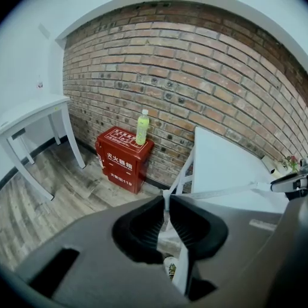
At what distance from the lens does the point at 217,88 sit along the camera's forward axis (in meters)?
0.33

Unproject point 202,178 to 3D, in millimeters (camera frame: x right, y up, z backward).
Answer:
(114, -59, -195)

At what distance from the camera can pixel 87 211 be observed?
665 millimetres

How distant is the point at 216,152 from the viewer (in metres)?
0.30

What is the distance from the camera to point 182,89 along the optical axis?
40.0 cm

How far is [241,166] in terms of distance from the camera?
0.27m

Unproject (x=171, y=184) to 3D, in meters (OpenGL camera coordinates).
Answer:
(0.171, -0.301, -0.859)

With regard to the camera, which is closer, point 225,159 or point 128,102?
point 225,159

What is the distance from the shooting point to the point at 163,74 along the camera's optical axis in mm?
391

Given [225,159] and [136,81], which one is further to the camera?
[136,81]

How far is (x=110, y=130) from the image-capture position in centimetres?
64.8

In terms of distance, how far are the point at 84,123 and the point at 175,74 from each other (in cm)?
101.2

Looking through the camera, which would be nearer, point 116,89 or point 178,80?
point 178,80

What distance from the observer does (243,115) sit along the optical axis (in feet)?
1.08

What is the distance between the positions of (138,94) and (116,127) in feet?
1.01

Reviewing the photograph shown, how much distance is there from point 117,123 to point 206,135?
634mm

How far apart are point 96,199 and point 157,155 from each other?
72.6 centimetres
